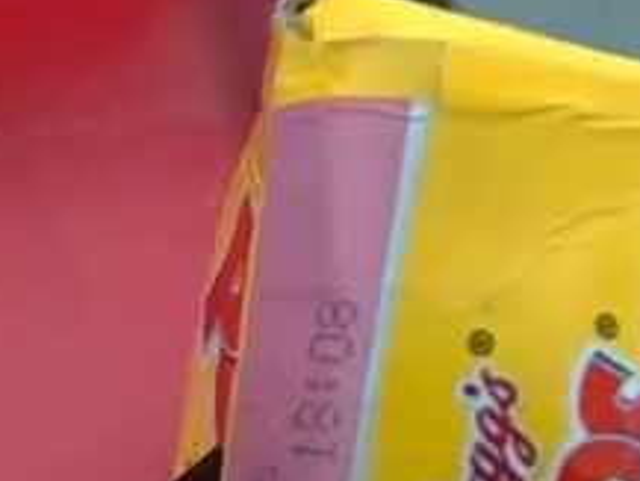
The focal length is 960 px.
**Question:** What depth would a depth sensor at the camera report for the surface at (87, 249), in centimetres? Number only.
**Answer:** 24.7

**Question:** Tell me the distance between the camera and the surface at (529, 246). Use centimetres. Number only.
**Answer:** 6.6

**Question:** Is the surface at (308, 352) more than 10 centimeters from where the picture was taken?
**Answer:** No

**Question:** Which of the surface at (567, 172) or the surface at (87, 98) is the shorter distance from the camera?
**Answer:** surface at (567, 172)

